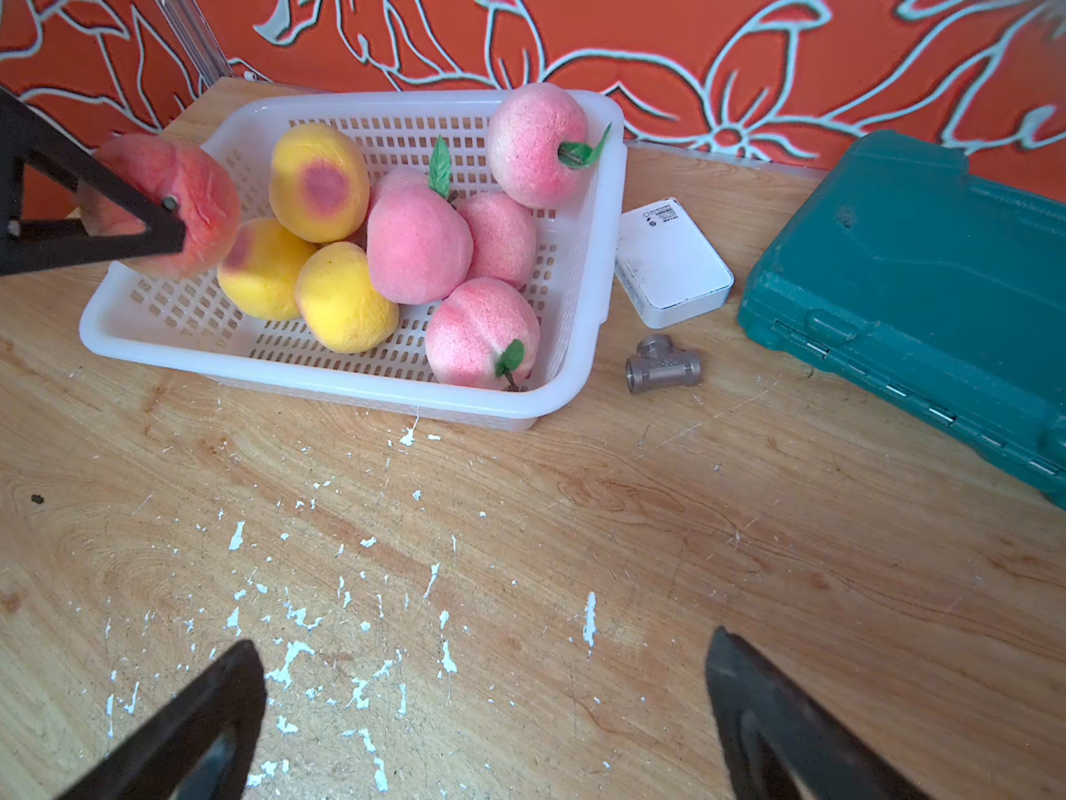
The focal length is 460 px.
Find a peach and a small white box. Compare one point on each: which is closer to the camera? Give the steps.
Peach: at (484, 314), depth: about 30.1 cm
Small white box: at (671, 271), depth: about 36.4 cm
Compare the depths: 30.1 < 36.4
Answer: peach
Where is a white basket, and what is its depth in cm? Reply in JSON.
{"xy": [166, 322], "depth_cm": 36.2}
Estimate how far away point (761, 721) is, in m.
0.080
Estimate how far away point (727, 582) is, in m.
0.276
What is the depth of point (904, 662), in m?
0.246
